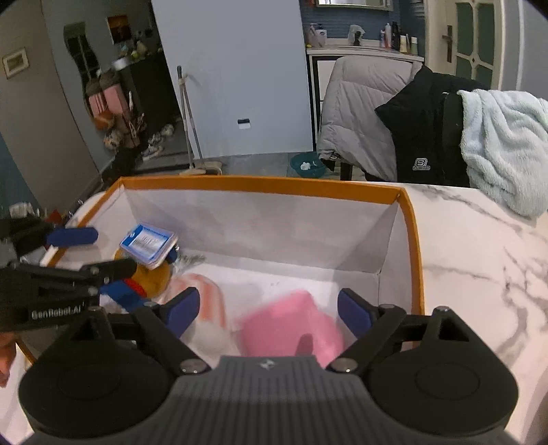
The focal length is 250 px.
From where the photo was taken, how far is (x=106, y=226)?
0.24m

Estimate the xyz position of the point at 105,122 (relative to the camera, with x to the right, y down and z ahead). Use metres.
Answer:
(-1.583, -1.048, 1.936)

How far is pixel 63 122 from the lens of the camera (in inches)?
62.61

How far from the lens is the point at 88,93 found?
6.195 ft

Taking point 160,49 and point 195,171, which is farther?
point 160,49

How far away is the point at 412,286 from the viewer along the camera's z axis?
13.3 cm

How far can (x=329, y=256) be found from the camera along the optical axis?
251 millimetres

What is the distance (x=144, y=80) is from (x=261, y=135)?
5.618ft

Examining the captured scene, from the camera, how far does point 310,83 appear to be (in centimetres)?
144.1

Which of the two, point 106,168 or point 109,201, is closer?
point 109,201

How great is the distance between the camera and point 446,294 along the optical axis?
8.76 inches

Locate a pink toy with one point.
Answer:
(291, 325)

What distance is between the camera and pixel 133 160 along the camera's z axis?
2256 mm

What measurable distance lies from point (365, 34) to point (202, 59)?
1.26 meters

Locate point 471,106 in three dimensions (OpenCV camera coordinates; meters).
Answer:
(0.371, -0.229, 0.320)

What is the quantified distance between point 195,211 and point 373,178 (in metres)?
0.61

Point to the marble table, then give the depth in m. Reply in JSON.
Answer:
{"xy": [480, 259], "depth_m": 0.240}

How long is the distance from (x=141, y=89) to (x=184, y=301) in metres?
2.92

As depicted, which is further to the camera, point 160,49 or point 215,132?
point 160,49
